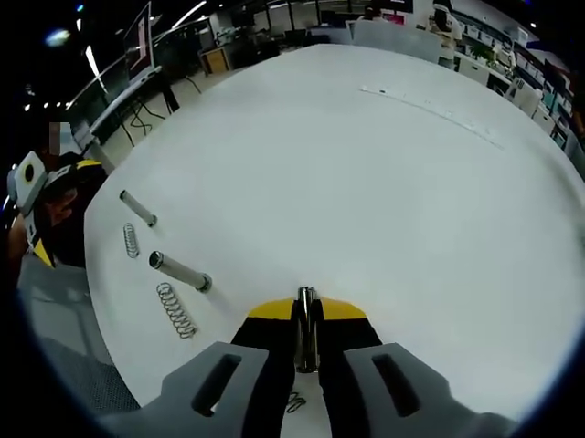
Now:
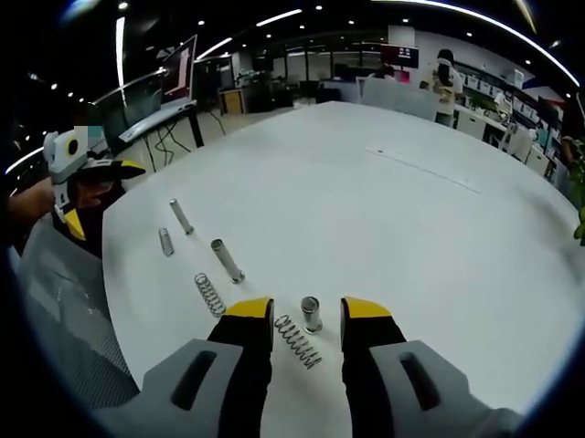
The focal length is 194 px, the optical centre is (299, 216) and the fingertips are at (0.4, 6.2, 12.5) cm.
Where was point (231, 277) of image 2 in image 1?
[195, 286]
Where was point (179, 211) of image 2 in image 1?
[135, 203]
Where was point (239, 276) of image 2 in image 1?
[204, 283]
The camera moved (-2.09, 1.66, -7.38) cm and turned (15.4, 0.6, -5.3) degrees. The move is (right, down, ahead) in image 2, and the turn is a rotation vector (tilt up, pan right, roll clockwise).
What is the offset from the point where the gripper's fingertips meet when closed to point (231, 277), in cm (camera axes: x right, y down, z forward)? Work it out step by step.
In image 1: (195, 286)
Lens distortion: too large to triangulate
Depth by eye ≈ 18.6 cm
Right of the camera ≈ -7.1 cm
Down from the camera ≈ 6.4 cm
Offset = (right, down, depth) - fingertips = (-7.1, 6.4, 18.6) - (0.4, 6.2, 12.5) = (-7.5, 0.2, 6.1) cm
Would the fingertips close on that exact spot? no
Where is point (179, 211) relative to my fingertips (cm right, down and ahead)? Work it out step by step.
In image 1: (135, 203)
Lens distortion: too large to triangulate
Depth by eye ≈ 22.4 cm
Right of the camera ≈ -16.1 cm
Down from the camera ≈ -0.6 cm
Offset = (right, down, depth) - fingertips = (-16.1, -0.6, 22.4) - (0.4, 6.2, 12.5) = (-16.5, -6.8, 9.9) cm
Would the fingertips close on that exact spot? no
